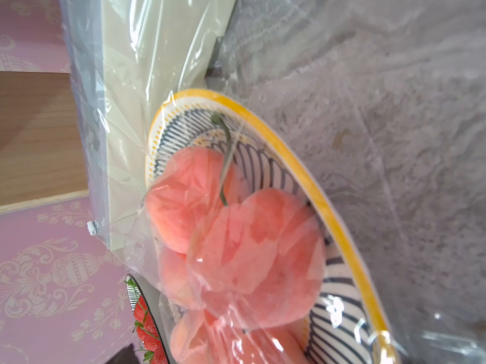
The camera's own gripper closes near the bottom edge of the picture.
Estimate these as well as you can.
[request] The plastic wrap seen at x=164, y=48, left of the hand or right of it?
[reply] Left.
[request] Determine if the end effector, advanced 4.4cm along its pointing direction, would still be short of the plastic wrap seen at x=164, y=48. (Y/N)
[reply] Y.
